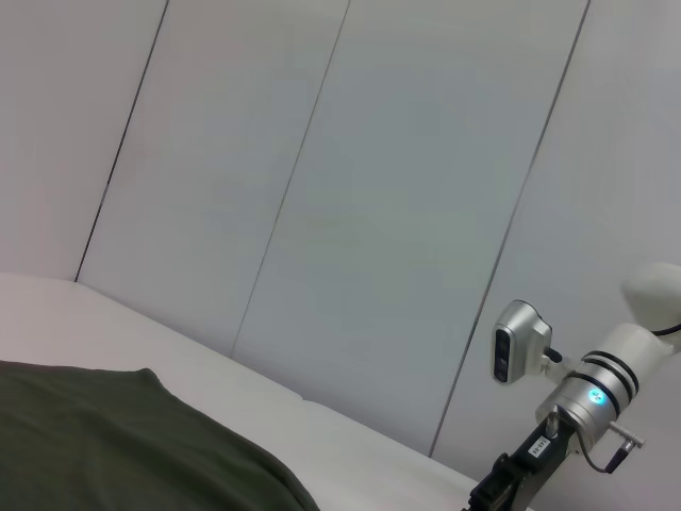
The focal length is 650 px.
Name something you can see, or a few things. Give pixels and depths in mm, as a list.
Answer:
- panelled wall (372, 192): 1027 mm
- shirt (108, 437): 603 mm

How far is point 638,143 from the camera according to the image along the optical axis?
2.844 feet

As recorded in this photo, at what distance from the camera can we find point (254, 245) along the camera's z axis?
1.11m

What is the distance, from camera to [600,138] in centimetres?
88.7

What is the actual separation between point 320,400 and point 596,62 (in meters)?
0.64

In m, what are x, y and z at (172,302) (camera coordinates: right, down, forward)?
(-0.290, 0.079, 1.179)

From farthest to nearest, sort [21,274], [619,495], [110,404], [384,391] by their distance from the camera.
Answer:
[21,274]
[384,391]
[619,495]
[110,404]

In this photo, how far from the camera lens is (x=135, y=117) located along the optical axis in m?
1.26

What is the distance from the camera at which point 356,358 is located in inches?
39.69

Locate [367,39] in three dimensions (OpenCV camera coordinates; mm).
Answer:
(56, -357, 1058)

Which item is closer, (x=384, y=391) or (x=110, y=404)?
(x=110, y=404)

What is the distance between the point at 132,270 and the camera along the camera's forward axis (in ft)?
4.02

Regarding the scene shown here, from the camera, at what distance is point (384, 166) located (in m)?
1.02

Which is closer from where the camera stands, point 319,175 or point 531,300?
point 531,300

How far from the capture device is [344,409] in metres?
1.01

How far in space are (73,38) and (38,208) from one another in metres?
0.30

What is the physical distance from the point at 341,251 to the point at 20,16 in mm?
630

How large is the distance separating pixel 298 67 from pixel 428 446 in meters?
0.65
